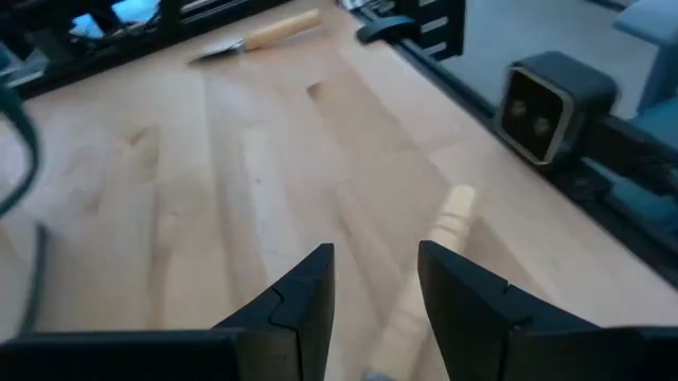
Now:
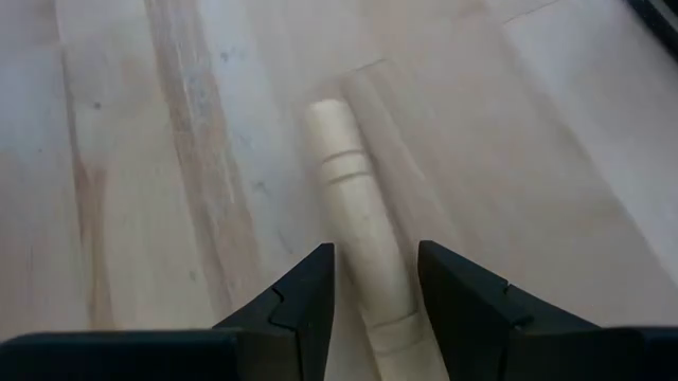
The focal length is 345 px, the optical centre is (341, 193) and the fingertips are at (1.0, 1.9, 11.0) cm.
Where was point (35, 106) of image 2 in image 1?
[133, 217]
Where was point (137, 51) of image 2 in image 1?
[203, 182]
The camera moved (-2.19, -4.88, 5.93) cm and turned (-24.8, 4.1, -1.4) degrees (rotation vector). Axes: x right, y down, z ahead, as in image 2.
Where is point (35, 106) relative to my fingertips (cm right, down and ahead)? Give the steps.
Match in image 1: (133, 217)
Lens distortion: small
Corrected for the turn = (133, 217) rotated by (24.8, -4.1, 1.4) degrees = (82, 53)
Shift in y = 53 - 106 = -53 px
Pixels from centre = 53 - 193 = -140 px
Depth = (focal length × move down - pixels from centre × move ahead) / shift = (345 × (-4.88) - (-140) × 5.93) / (-53) = (-1683.6 - (-830.2)) / (-53) = -853.4 / (-53) = 16.1 cm
Right of the camera ≈ -14.5 cm
Down from the camera ≈ -4.1 cm
From the fingertips = (right, down, depth) - fingertips = (-14.5, -4.1, 16.1) - (1.0, 1.9, 11.0) = (-15.5, -6.0, 5.1) cm
Between the fingers? no
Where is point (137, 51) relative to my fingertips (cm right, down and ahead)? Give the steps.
Match in image 1: (203, 182)
Lens distortion: small
Corrected for the turn = (203, 182) rotated by (24.8, -4.1, 1.4) degrees = (156, 12)
Shift in y = 12 - 51 = -39 px
Pixels from centre = 12 - 193 = -181 px
Depth = (focal length × move down - pixels from centre × move ahead) / shift = (345 × (-4.88) - (-181) × 5.93) / (-39) = (-1683.6 - (-1073.33)) / (-39) = -610.27 / (-39) = 15.6 cm
Right of the camera ≈ -9.4 cm
Down from the camera ≈ -6.5 cm
From the fingertips = (right, down, depth) - fingertips = (-9.4, -6.5, 15.6) - (1.0, 1.9, 11.0) = (-10.4, -8.4, 4.6) cm
Between the fingers? no
